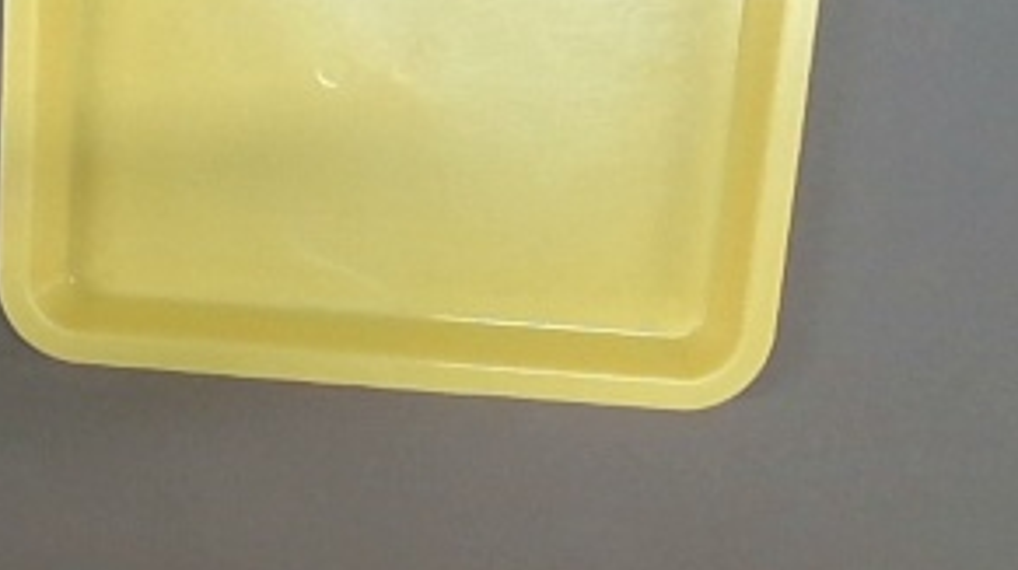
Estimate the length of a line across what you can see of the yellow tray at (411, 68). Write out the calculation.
Real size ≈ 33.6 cm
Opposite edges: (0, 37), (805, 101)
Apparent size = sqrt((805 - 0)^2 + (101 - 37)^2) = 808 px
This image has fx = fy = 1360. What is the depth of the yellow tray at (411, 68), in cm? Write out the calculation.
Depth = focal length * real size / apparent size = 1360 * 33.6 / 808 = 56.6 cm
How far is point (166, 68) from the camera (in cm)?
59.0
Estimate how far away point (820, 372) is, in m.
0.605
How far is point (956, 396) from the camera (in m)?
0.606
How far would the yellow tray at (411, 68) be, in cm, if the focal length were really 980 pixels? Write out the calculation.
Depth = focal length * real size / apparent size = 980 * 33.6 / 808 = 40.8 cm
